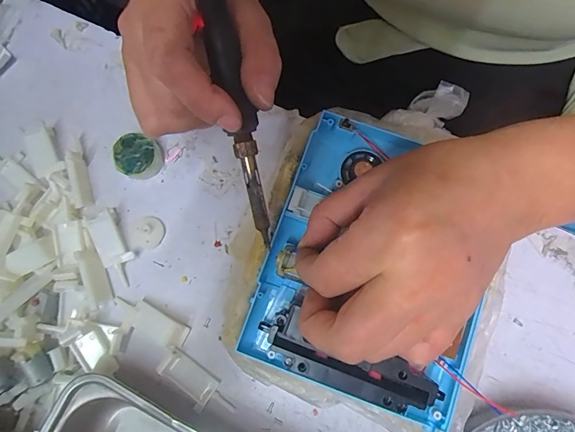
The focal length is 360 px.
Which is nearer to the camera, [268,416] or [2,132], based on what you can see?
[268,416]

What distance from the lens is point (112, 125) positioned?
0.961 feet

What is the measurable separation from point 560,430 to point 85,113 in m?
0.403

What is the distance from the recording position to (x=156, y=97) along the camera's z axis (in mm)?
186

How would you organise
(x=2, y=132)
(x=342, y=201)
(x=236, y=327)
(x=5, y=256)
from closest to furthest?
(x=342, y=201) < (x=236, y=327) < (x=5, y=256) < (x=2, y=132)

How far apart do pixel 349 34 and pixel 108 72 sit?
0.209 meters

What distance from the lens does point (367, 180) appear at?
193 millimetres

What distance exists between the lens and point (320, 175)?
0.808 ft

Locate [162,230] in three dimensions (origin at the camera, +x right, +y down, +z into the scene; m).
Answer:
(-0.094, 0.011, 0.273)

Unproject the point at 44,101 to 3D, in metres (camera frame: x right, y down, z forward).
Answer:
(-0.197, -0.092, 0.294)

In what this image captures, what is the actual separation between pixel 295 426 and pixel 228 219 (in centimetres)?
15.2

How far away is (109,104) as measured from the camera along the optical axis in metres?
0.294

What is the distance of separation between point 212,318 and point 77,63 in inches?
9.21

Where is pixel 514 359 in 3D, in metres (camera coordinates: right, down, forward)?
(0.158, 0.100, 0.254)

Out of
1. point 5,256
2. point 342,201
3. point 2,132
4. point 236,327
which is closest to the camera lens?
point 342,201

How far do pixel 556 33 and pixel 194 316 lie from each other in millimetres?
302

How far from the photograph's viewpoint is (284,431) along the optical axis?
0.819 feet

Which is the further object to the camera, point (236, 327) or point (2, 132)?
point (2, 132)

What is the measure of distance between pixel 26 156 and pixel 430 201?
0.300 metres

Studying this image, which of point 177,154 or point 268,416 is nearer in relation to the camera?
point 268,416

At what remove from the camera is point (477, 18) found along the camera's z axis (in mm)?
233

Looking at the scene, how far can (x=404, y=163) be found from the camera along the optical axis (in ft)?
0.595

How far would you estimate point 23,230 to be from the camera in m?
0.259
